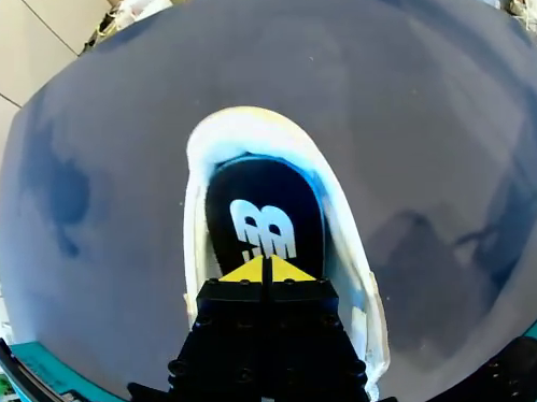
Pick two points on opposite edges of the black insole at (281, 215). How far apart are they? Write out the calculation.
Actual size ≈ 5.6 cm
Endpoints: (206, 213), (322, 217)
Size in pixels = √((322 − 206)² + (217 − 213)²) = 116 px
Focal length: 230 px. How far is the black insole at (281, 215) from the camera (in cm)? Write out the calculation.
Distance from the camera = focal length × actual size ÷ size in pixels = 230 × 5.6 ÷ 116 = 11.1 cm
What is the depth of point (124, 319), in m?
0.18
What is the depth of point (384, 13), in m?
0.24
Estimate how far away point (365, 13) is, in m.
0.24
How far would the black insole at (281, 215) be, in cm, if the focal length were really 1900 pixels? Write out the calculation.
Distance from the camera = focal length × actual size ÷ size in pixels = 1900 × 5.6 ÷ 116 = 91.7 cm
